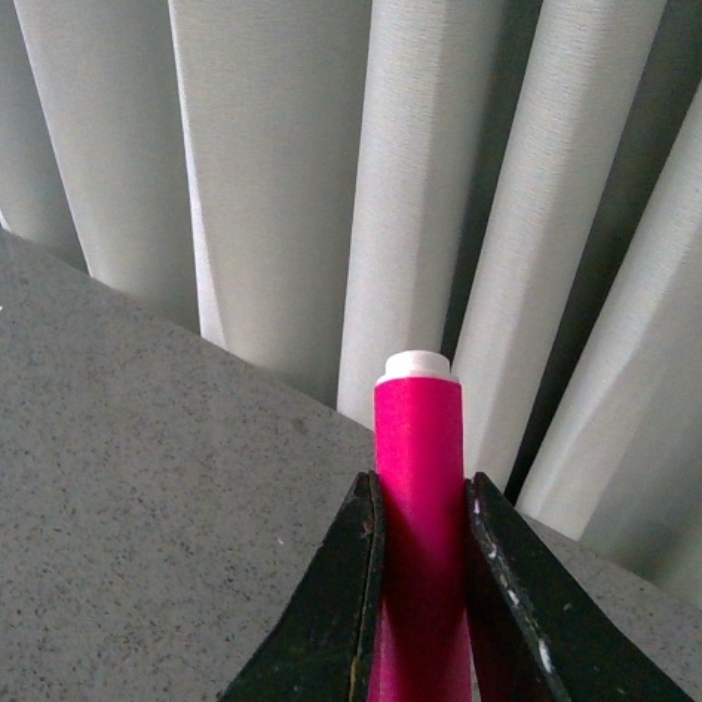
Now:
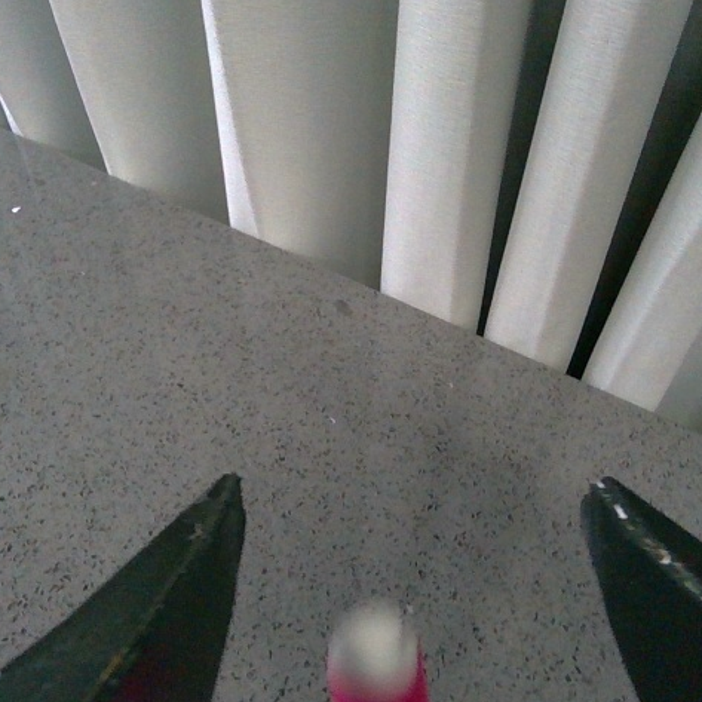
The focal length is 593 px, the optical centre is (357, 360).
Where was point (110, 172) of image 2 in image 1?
[92, 275]
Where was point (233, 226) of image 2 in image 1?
[203, 336]
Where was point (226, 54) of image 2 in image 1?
[203, 200]
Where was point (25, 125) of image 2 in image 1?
[14, 220]
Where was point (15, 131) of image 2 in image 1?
[4, 226]
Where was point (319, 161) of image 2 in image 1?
[284, 290]
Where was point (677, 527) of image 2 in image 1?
on the gripper
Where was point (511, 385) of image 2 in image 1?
hidden
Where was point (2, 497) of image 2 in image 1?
out of view
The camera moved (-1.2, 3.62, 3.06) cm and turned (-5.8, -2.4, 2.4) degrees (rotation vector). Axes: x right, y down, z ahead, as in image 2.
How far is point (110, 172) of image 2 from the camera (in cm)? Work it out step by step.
In image 1: (92, 275)
Lens distortion: small
Without the rotation = (92, 275) rotated by (5.8, 2.4, -2.4) degrees = (112, 226)
Shift in y = 226 - 172 = 54 px
Pixels from centre = 226 - 360 = -134 px
Depth = (focal length × move down - pixels from centre × move ahead) / shift = (593 × 3.62 - (-134) × 3.06) / 54 = (2146.66 - (-410.04)) / 54 = 2556.7 / 54 = 47.3 cm
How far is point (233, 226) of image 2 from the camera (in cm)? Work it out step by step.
In image 1: (203, 336)
Lens distortion: small
Without the rotation = (203, 336) rotated by (5.8, 2.4, -2.4) degrees = (226, 282)
Shift in y = 282 - 226 = 56 px
Pixels from centre = 282 - 360 = -78 px
Depth = (focal length × move down - pixels from centre × move ahead) / shift = (593 × 3.62 - (-78) × 3.06) / 56 = (2146.66 - (-238.68)) / 56 = 2385.34 / 56 = 42.6 cm
